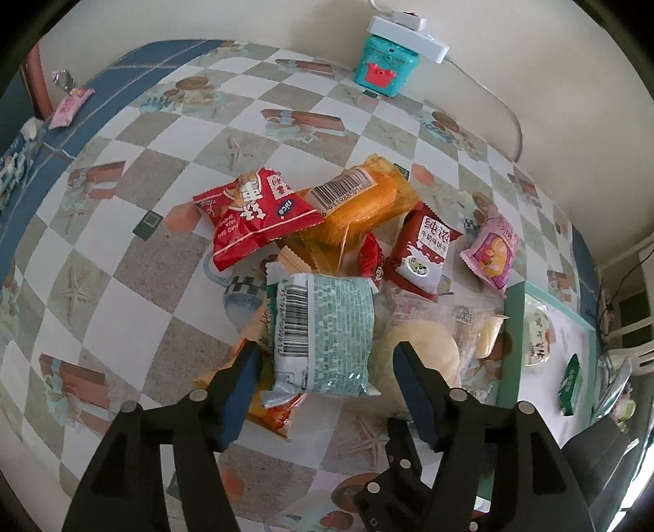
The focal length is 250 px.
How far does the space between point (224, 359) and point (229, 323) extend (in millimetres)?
25

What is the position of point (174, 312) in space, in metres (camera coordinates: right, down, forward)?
(-0.106, 0.022, 0.152)

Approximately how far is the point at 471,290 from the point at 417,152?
0.581 ft

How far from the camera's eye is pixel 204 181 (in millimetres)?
189

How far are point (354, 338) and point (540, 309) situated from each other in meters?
0.262

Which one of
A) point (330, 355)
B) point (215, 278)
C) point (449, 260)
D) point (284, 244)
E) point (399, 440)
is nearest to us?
point (330, 355)

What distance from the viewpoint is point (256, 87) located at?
248 mm

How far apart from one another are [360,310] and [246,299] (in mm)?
84

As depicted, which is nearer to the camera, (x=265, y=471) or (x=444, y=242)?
(x=265, y=471)

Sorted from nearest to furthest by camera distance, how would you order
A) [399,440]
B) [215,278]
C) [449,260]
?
[399,440]
[215,278]
[449,260]

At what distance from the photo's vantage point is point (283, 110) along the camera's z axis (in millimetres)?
240

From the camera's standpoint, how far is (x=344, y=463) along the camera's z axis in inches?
5.74

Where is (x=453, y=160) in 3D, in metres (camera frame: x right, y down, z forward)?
(0.176, -0.166, 0.285)

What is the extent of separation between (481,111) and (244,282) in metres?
0.477

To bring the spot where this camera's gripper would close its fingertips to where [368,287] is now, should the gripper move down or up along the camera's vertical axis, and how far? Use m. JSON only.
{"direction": "up", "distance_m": 0.031}

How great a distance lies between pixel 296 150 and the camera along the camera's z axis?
0.222 meters

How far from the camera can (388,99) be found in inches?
12.01

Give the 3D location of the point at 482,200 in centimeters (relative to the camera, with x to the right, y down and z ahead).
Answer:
(20.8, -10.6, 27.3)

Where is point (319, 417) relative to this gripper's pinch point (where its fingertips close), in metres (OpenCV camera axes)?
(-0.004, 0.058, 0.024)

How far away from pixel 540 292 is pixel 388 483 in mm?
269

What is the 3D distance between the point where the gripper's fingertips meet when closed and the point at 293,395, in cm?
3.1

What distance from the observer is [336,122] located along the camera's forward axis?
251mm

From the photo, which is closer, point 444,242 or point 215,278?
point 215,278

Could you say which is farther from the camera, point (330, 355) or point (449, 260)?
point (449, 260)

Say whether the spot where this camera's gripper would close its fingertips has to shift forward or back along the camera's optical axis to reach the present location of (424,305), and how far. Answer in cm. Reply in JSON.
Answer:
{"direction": "forward", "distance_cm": 2.8}

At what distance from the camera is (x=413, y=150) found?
26.7 cm

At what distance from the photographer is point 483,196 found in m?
0.278
